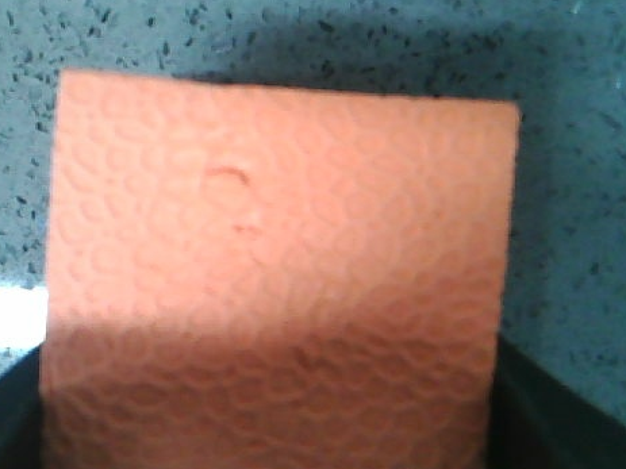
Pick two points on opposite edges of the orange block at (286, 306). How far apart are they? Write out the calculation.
True span ≈ 5.6 cm
Edges: (49, 288), (498, 323)
Apparent span = sqrt((498 - 49)^2 + (323 - 288)^2) = 450 px
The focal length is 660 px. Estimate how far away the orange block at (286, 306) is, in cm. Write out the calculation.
Depth = focal length * true span / apparent span = 660 * 5.6 / 450 = 8.2 cm
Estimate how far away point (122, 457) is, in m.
0.070
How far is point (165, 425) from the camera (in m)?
0.083
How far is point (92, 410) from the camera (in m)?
0.082
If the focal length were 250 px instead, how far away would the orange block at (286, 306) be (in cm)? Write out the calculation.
Depth = focal length * true span / apparent span = 250 * 5.6 / 450 = 3.1 cm
